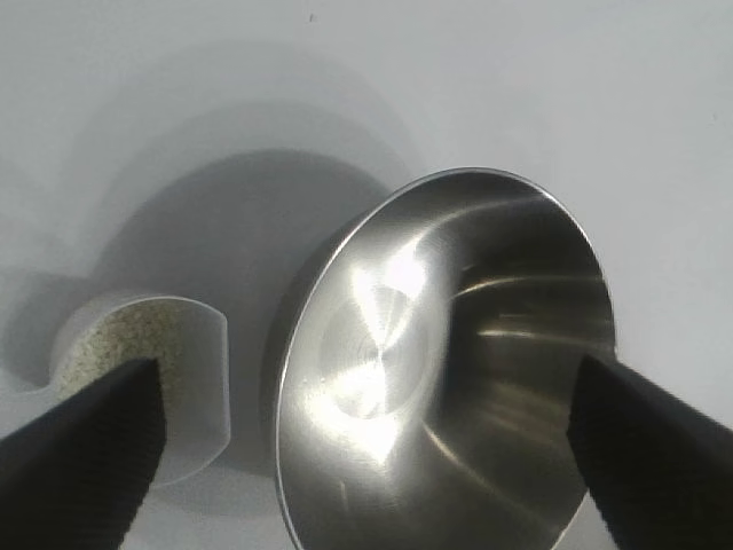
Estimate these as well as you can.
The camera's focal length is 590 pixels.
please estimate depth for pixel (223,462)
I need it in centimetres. About 32.7 centimetres from the camera.
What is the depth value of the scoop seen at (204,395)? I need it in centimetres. Its depth is about 29.3 centimetres.
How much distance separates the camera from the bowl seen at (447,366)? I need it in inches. Maybe 14.4 inches.
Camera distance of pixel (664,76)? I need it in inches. About 19.4 inches from the camera.
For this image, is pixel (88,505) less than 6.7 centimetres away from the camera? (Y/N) N
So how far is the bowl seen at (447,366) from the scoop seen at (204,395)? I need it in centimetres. Straight line: 14.8 centimetres.
